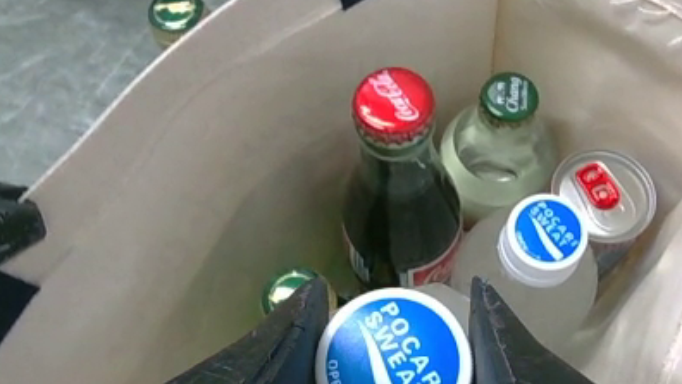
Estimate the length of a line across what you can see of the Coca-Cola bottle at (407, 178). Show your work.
Actual size ≈ 3.9 cm
Edge pixels: (352, 178), (448, 178)
Size in pixels = 448 - 352 = 96 px
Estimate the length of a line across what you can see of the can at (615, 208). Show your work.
Actual size ≈ 5.0 cm
Edge pixels: (584, 152), (633, 239)
Size in pixels = √((633 - 584)² + (239 - 152)²) = 100 px
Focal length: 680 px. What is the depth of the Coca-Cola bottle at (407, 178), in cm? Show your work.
Distance from the camera = focal length · actual size / size in pixels = 680 · 3.9 / 96 = 27.6 cm
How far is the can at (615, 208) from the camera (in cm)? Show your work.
Distance from the camera = focal length · actual size / size in pixels = 680 · 5.0 / 100 = 34.0 cm
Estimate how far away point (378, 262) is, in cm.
31.0
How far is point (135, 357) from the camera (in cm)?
27.5
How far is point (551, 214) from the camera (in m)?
0.248
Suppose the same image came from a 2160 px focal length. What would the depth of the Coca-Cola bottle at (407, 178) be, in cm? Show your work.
Distance from the camera = focal length · actual size / size in pixels = 2160 · 3.9 / 96 = 87.8 cm
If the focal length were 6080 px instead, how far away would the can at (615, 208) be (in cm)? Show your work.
Distance from the camera = focal length · actual size / size in pixels = 6080 · 5.0 / 100 = 304.0 cm
